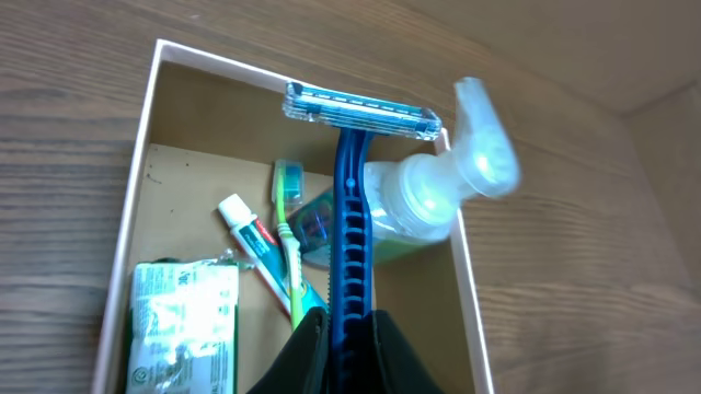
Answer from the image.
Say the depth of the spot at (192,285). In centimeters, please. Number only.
20.3
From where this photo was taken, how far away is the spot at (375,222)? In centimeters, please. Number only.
19.1
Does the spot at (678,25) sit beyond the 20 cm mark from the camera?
Yes
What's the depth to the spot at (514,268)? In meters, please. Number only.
0.404
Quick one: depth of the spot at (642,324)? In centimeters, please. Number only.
51.2
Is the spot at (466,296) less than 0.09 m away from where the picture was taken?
No
